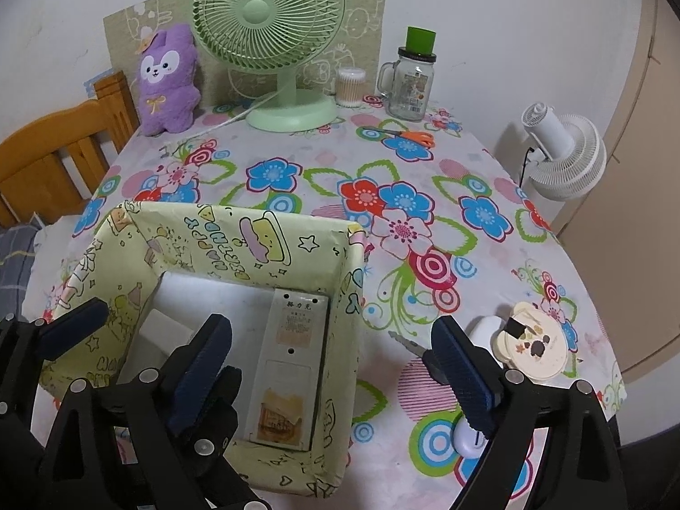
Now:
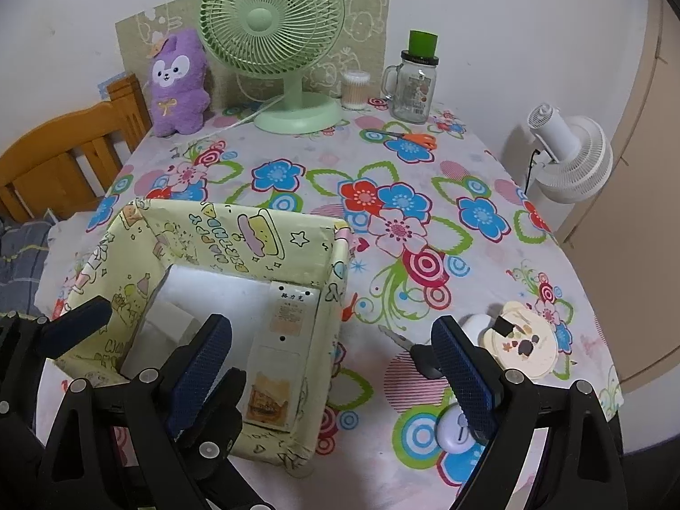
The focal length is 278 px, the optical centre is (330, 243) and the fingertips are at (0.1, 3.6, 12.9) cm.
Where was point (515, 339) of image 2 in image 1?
[527, 340]
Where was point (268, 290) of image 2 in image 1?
[272, 299]
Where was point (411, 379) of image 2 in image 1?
[425, 385]
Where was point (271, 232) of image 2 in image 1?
[276, 236]
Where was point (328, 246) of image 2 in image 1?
[340, 251]
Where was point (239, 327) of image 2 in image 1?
[240, 337]
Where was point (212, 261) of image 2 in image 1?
[209, 269]
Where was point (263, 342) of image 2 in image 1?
[271, 356]
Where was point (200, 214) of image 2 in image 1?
[197, 217]
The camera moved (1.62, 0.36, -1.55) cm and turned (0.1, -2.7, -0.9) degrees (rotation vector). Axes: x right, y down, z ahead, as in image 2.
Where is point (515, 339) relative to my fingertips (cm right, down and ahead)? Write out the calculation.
In image 1: (527, 340)
Lens distortion: too large to triangulate
Depth ≈ 19.0 cm
Right of the camera ≈ 16.0 cm
Down from the camera ≈ 8.3 cm
Offset = (right, down, depth) - fingertips = (16.0, 8.3, 19.0) - (0.1, 3.6, 12.9) = (15.9, 4.7, 6.1) cm
Between the fingers? no
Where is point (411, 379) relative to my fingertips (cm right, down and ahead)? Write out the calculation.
In image 1: (425, 385)
Lens distortion: too large to triangulate
Depth ≈ 20.7 cm
Right of the camera ≈ 6.8 cm
Down from the camera ≈ 11.5 cm
Offset = (right, down, depth) - fingertips = (6.8, 11.5, 20.7) - (0.1, 3.6, 12.9) = (6.7, 7.9, 7.8) cm
Between the fingers? no
